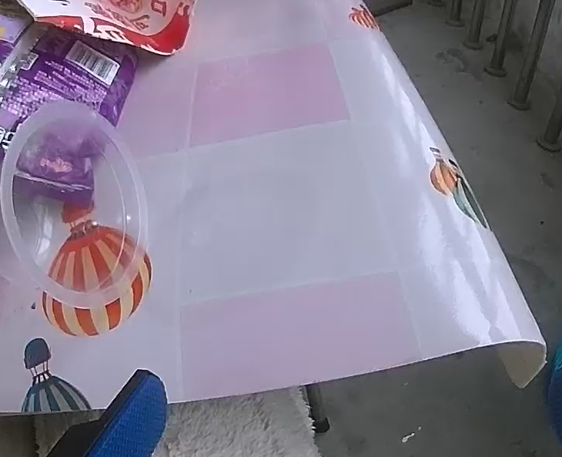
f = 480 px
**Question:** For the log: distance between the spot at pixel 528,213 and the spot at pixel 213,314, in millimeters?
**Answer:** About 780 millimeters.

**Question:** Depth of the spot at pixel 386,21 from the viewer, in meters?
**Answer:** About 1.312 meters.

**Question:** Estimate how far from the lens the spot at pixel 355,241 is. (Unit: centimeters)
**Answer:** About 21.0 centimeters.

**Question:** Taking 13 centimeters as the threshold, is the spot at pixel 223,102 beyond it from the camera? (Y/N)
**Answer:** Y.

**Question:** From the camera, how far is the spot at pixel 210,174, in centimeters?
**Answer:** About 24.8 centimeters.

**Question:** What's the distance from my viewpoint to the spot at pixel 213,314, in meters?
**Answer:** About 0.195 meters.

